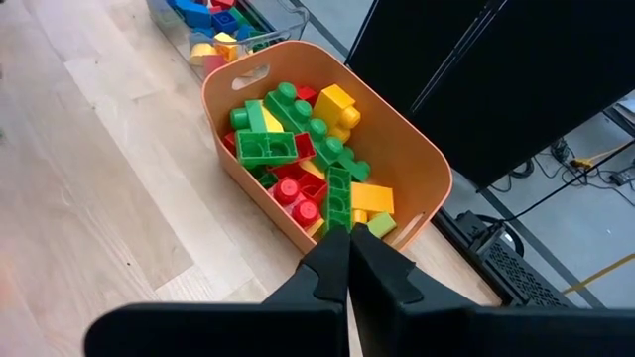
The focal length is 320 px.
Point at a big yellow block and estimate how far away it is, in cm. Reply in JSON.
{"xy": [333, 109], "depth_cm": 41.6}
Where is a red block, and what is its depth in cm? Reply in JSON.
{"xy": [308, 94], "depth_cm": 44.6}
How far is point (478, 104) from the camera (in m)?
1.38
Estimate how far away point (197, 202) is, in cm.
39.8
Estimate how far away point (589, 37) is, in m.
1.04
